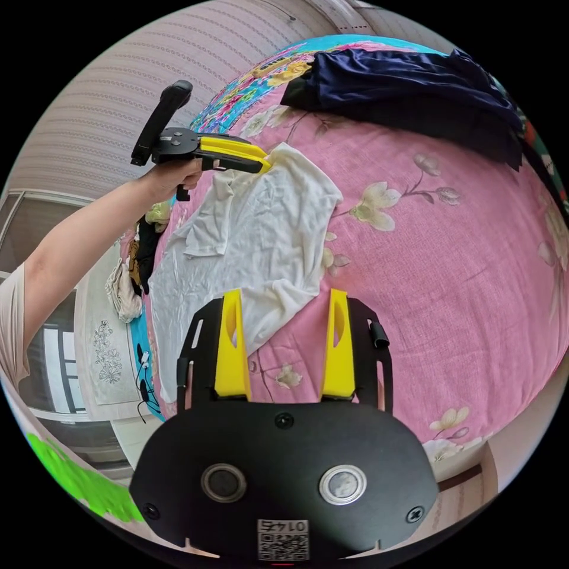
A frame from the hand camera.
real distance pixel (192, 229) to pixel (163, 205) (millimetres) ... 306
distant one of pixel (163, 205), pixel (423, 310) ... pixel (163, 205)
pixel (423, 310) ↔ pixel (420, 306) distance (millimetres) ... 5
